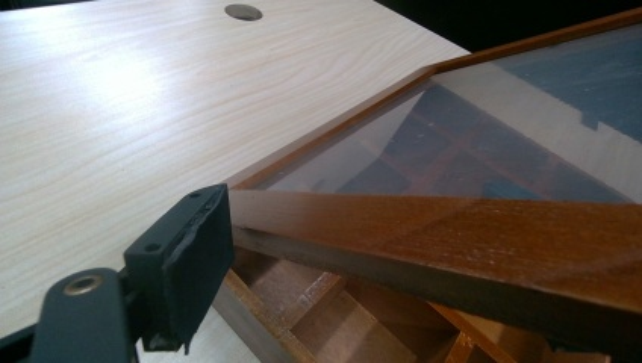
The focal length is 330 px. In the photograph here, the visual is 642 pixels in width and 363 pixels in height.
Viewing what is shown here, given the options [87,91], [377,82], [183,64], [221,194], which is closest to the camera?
[221,194]

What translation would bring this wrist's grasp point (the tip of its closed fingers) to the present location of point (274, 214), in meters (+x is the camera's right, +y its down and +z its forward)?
(-0.028, 0.005, 0.015)

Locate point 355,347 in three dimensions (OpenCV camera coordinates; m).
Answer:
(0.019, 0.092, 0.182)

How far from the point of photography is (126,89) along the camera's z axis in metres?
0.291

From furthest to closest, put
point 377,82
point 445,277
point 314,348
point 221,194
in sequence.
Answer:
point 377,82 → point 314,348 → point 221,194 → point 445,277

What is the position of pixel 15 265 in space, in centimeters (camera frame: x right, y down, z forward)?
(-16.8, 4.6, 18.0)

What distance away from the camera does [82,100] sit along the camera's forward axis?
0.891 feet

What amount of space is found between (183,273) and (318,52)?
0.384 meters

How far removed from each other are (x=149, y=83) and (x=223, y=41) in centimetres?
11.5

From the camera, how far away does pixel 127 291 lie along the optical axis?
67 millimetres

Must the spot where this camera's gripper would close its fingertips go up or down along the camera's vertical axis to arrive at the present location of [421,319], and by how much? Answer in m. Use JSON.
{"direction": "down", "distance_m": 0.071}

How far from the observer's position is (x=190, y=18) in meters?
0.398

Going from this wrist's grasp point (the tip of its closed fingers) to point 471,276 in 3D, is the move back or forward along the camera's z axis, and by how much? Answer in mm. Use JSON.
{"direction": "back", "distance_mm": 56}

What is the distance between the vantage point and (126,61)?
1.042ft

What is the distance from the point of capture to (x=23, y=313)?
16.6 centimetres

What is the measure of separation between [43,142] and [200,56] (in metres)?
0.171

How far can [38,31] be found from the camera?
320 millimetres

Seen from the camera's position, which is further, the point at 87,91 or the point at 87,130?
the point at 87,91

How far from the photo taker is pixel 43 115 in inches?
9.92

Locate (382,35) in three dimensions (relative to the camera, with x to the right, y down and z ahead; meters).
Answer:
(0.090, -0.216, 0.484)

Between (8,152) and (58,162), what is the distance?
0.109 ft

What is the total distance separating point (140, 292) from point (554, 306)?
74 mm

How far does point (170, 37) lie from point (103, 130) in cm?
16.2

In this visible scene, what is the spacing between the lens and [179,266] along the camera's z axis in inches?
2.76

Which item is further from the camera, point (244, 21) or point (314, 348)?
point (244, 21)

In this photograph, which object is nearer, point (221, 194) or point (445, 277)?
point (445, 277)

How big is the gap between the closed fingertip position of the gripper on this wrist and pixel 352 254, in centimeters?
3.5
